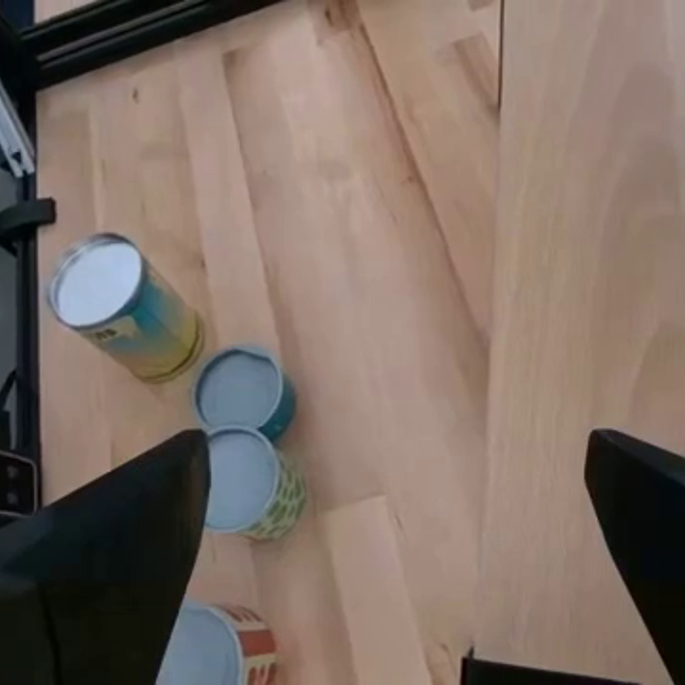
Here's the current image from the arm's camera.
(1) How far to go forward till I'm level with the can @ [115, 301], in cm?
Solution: About 27.0 cm.
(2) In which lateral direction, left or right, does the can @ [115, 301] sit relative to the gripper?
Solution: Left.
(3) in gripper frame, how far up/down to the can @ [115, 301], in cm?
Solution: Down by 5.2 cm.
